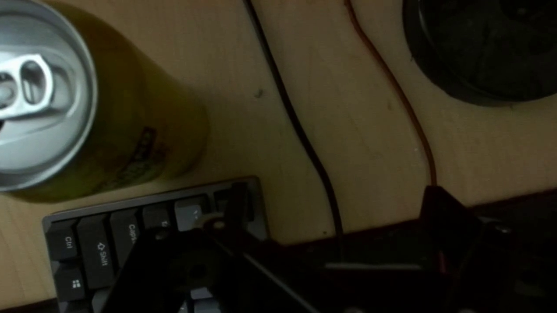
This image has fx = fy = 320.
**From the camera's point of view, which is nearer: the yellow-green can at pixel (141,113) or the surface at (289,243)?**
The yellow-green can at pixel (141,113), I think.

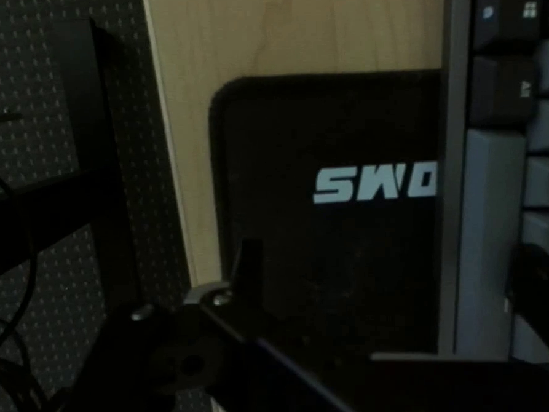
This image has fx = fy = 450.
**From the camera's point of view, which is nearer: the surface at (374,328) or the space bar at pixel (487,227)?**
The space bar at pixel (487,227), I think.

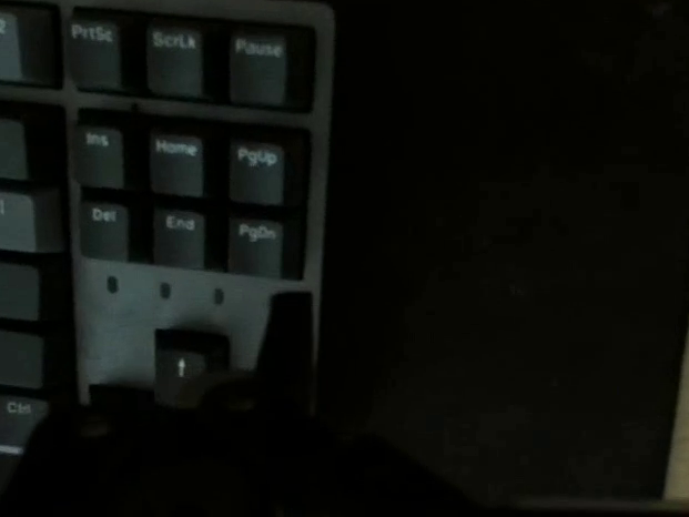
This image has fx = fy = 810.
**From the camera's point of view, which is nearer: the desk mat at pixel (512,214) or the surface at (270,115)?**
The surface at (270,115), I think.

